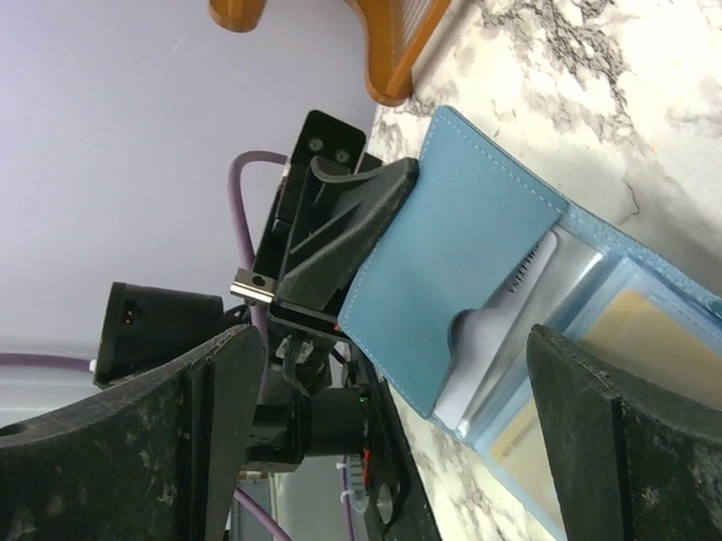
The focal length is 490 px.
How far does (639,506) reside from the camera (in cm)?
7.2

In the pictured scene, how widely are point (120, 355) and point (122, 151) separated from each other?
0.394m

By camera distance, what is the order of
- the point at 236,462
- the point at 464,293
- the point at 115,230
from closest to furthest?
the point at 236,462
the point at 464,293
the point at 115,230

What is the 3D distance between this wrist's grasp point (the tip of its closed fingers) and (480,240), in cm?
4.0

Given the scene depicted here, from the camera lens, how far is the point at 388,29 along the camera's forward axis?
0.448 m

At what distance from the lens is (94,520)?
0.247 feet

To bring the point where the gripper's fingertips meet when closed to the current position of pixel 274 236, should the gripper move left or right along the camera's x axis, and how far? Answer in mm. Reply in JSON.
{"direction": "left", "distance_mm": 52}

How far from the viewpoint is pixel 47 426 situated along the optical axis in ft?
0.260

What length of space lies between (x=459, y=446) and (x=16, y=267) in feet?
1.916

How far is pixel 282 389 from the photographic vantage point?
299 mm

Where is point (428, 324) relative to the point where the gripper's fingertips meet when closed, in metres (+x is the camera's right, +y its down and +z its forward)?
(0.014, -0.001, 0.022)

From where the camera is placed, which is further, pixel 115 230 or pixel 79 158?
pixel 115 230

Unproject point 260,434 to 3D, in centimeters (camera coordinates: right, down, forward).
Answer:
(-6.9, 11.4, 34.8)

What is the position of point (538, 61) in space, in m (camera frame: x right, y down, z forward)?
(0.096, -0.113, 0.255)

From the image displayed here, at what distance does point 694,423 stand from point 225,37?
0.571 metres

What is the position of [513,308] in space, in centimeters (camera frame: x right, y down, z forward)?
(4.8, 1.2, 14.8)

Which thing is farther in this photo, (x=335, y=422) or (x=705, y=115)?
(x=335, y=422)

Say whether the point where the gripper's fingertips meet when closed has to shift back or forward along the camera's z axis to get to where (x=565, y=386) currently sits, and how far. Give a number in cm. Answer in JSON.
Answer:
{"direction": "back", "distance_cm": 4.1}

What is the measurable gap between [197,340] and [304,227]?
0.092 meters

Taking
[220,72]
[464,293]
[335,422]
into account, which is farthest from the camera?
[220,72]

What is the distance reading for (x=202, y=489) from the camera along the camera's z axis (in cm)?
11.0

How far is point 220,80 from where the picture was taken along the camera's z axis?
55.5 centimetres

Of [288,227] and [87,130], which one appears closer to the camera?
[288,227]

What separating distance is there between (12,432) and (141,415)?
17 millimetres

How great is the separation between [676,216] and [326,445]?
13.83 inches

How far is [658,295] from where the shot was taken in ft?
0.362

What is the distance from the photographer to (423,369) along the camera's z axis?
0.176 m
